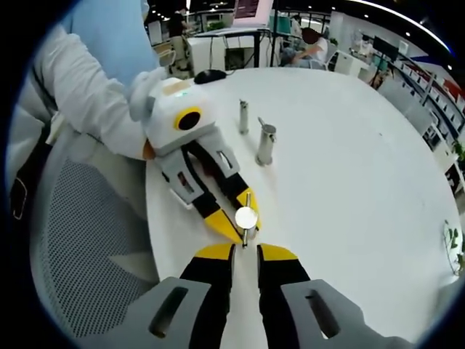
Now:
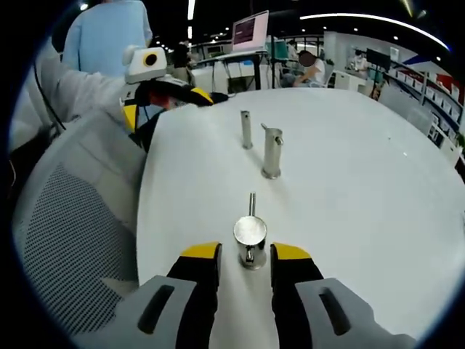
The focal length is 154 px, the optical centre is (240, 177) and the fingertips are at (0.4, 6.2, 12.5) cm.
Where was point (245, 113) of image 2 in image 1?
[244, 104]
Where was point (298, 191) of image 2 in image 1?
[286, 180]
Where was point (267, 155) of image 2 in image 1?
[262, 145]
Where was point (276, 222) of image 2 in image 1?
[266, 207]
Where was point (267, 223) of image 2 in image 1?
[258, 211]
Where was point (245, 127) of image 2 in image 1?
[243, 116]
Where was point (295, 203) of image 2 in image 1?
[283, 191]
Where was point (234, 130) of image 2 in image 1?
[232, 114]
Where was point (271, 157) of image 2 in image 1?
[265, 147]
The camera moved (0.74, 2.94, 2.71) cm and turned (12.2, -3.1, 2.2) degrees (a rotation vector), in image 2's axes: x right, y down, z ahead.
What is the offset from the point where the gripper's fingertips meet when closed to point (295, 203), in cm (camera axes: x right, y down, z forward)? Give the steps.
In image 1: (283, 191)
Lens distortion: too large to triangulate
Depth by eye ≈ 17.0 cm
Right of the camera ≈ 6.4 cm
Down from the camera ≈ 3.1 cm
Offset = (right, down, depth) − fingertips = (6.4, 3.1, 17.0) − (0.4, 6.2, 12.5) = (6.0, -3.1, 4.5) cm
Would closing now pinch that exact spot? no
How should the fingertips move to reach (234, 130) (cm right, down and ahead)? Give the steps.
In image 1: (232, 114)
Lens distortion: too large to triangulate
Depth by eye ≈ 30.9 cm
Right of the camera ≈ -1.2 cm
Down from the camera ≈ -9.7 cm
Offset = (right, down, depth) − fingertips = (-1.2, -9.7, 30.9) − (0.4, 6.2, 12.5) = (-1.6, -15.9, 18.4) cm
Would closing now pinch that exact spot? no
